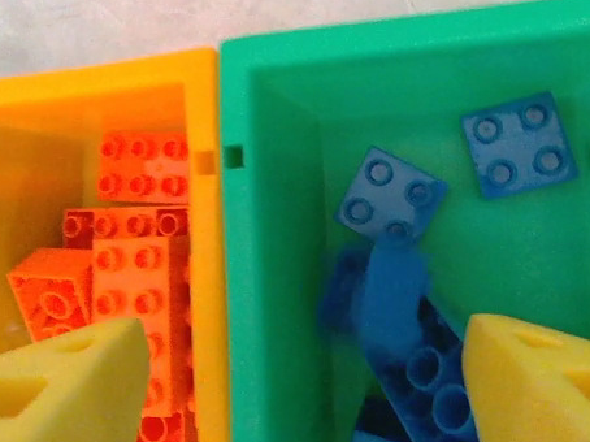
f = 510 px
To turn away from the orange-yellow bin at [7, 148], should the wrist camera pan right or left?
Right
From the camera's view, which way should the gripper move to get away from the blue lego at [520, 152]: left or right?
Left
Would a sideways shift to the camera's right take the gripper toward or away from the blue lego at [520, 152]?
Toward
